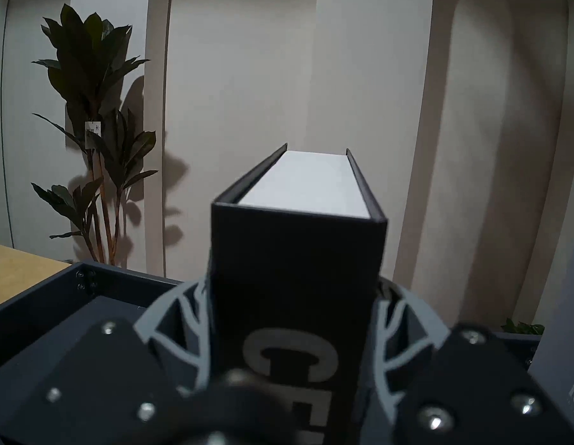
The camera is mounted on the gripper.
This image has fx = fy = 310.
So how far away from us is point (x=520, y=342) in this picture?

roughly 33.5 centimeters

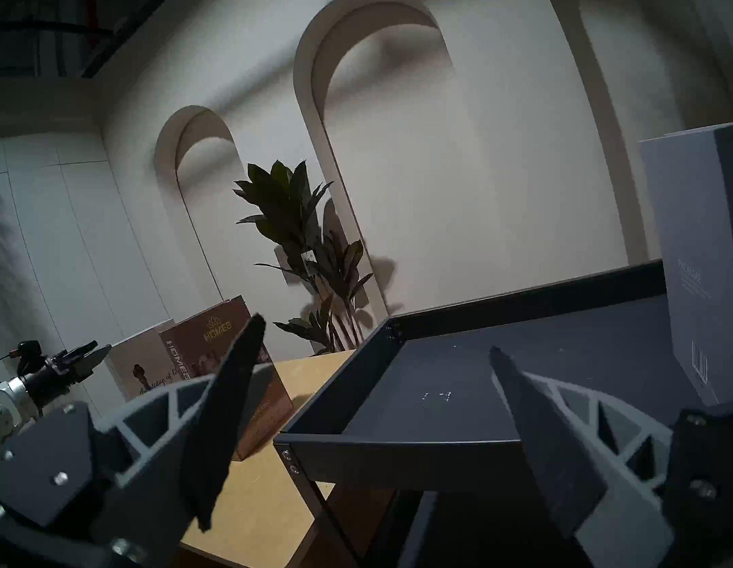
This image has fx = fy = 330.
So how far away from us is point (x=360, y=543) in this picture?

roughly 43.8 centimeters

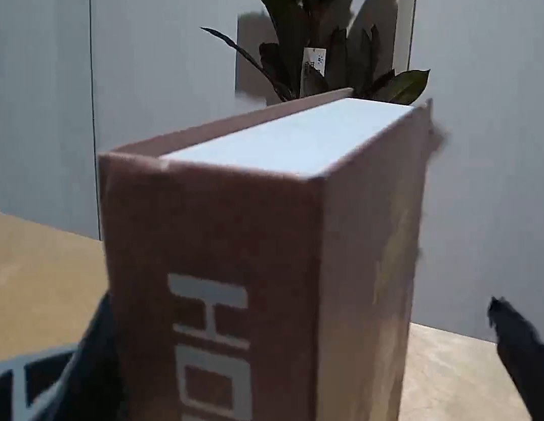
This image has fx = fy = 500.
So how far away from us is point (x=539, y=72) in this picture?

roughly 129.4 centimeters

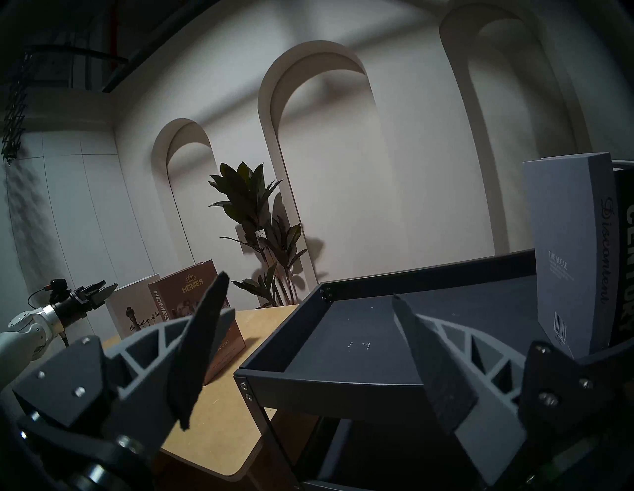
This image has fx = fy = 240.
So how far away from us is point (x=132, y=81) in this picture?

roughly 199.6 centimeters

